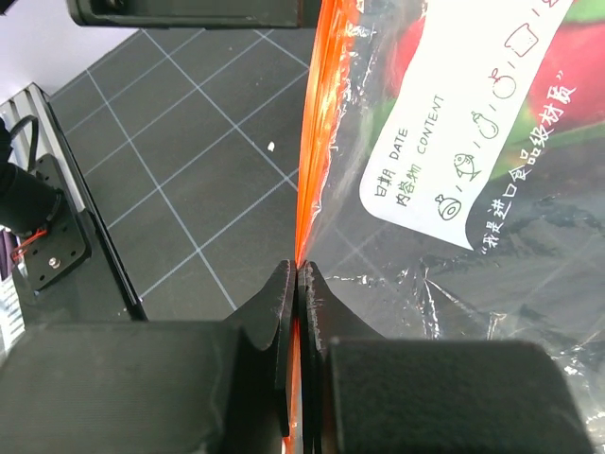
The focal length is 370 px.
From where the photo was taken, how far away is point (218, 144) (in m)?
0.41

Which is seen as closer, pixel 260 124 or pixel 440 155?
pixel 440 155

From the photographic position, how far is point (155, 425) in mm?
29

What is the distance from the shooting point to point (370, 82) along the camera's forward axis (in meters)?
0.14

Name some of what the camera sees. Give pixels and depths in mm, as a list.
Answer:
- zip-top bag (463, 142): 149 mm

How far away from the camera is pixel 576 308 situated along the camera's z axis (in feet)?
0.72

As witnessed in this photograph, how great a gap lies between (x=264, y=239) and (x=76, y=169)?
1.012ft

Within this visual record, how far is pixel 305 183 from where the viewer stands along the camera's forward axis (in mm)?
133

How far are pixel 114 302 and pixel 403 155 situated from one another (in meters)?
0.31

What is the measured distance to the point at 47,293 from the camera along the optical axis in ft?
1.24

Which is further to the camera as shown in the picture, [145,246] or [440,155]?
[145,246]

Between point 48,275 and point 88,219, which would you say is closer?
point 48,275

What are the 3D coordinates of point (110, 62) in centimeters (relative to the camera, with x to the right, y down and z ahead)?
(-29.8, -25.1, 56.3)

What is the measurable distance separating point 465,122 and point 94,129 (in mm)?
500

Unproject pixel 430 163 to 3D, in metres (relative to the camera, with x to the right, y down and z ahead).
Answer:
(0.052, -0.026, 0.150)

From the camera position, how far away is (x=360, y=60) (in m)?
0.14

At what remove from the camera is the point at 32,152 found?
0.48 m

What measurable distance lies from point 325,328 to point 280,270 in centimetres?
5.3
